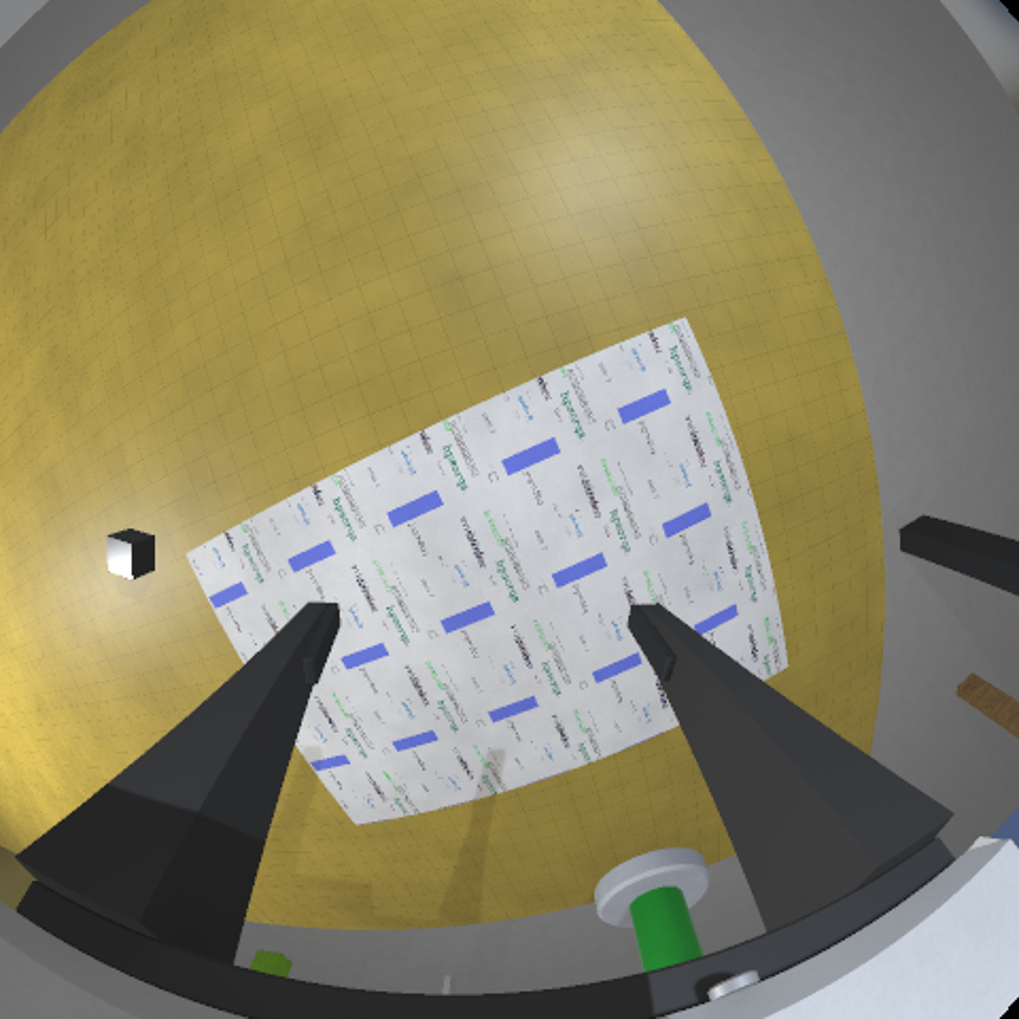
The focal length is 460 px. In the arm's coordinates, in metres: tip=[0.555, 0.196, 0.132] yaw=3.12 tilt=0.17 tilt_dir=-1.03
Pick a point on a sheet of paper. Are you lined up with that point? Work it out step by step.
Sheet of paper: pixel (510, 580)
Where the gripper would land: (490, 529)
Offset right in the picture ≈ 0.012 m
Offset up in the picture ≈ -0.025 m
Picture right, in the arm's axes = (cos(yaw), sin(yaw)) = (cos(3.12), sin(3.12)) = (-1.000, 0.022)
Picture up, in the arm's axes = (-sin(yaw), cos(yaw)) = (-0.022, -1.000)
Move = offset right × picture right + offset up × picture up = 0.012 × (-1.000, 0.022) + (-0.025) × (-0.022, -1.000) = (-0.011, 0.025) m
Goal = tip + move = (0.555, 0.196) + (-0.011, 0.025) = (0.544, 0.221) m
Length of the move = √((-0.011)² + 0.025²) = 0.027 m
Lined up (within 0.02 m)? 0.027 ≥ 0.02, so no
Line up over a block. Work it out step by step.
Block: pixel (130, 553)
Where the gripper would land: (490, 529)
Offset right in the picture ≈ -0.198 m
Offset up in the picture ≈ -0.018 m
Picture right, in the arm's axes = (cos(yaw), sin(yaw)) = (cos(3.12), sin(3.12)) = (-1.000, 0.022)
Picture up, in the arm's axes = (-sin(yaw), cos(yaw)) = (-0.022, -1.000)
Move = offset right × picture right + offset up × picture up = -0.198 × (-1.000, 0.022) + (-0.018) × (-0.022, -1.000) = (0.198, 0.014) m
Goal = tip + move = (0.555, 0.196) + (0.198, 0.014) = (0.753, 0.210) m
Length of the move = √(0.198² + 0.014²) = 0.198 m
Lined up to begin with (within 0.02 m)? 0.198 ≥ 0.02, so no
